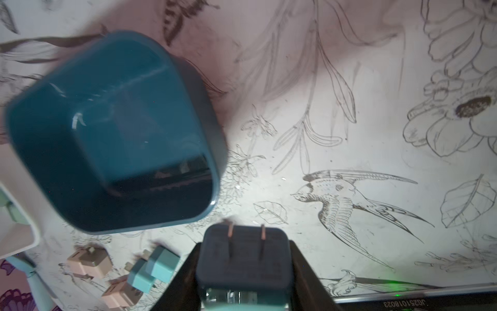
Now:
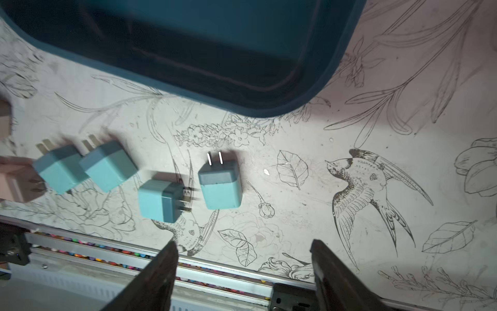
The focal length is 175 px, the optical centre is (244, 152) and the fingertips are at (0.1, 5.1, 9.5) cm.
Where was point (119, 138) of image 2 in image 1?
[160, 242]
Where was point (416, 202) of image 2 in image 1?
[397, 188]
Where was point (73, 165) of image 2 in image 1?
[144, 273]
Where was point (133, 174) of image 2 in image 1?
[178, 261]
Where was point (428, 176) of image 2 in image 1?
[389, 162]
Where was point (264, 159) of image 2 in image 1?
[247, 215]
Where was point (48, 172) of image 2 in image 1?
[135, 283]
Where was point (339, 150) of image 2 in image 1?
[295, 182]
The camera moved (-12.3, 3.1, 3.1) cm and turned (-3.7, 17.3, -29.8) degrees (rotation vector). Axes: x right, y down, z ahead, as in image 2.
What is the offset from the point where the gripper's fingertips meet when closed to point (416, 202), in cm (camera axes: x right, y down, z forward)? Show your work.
Same point in image 1: (397, 188)
Lens distortion: small
With the camera's turn undone = (397, 188) rotated by (3.7, -17.3, 29.8) degrees = (295, 218)
Shift in x = 295 − 416 = -121 px
Pixels from centre = 295 − 244 = 51 px
Depth = (focal length × move right − pixels from centre × move ahead) / shift = (175 × (-12.3) − 51 × 3.1) / (-121) = (-2152.5 − 158.1) / (-121) = -2310.6 / (-121) = 19.1 cm
Right of the camera ≈ 18.9 cm
Down from the camera ≈ 5.1 cm
Offset = (right, down, depth) − fingertips = (18.9, 5.1, 19.1) − (0.1, 5.1, 9.5) = (18.8, 0.0, 9.6) cm
Would the fingertips close on that exact spot? no
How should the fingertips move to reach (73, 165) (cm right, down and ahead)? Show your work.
Same point in image 1: (144, 273)
Lens distortion: small, but non-square pixels can throw off triangulation
Depth by eye ≈ 21.5 cm
Right of the camera ≈ -21.2 cm
Down from the camera ≈ 1.4 cm
Offset = (right, down, depth) − fingertips = (-21.2, 1.4, 21.5) − (0.1, 5.1, 9.5) = (-21.3, -3.7, 12.0) cm
Would the fingertips close on that exact spot? no
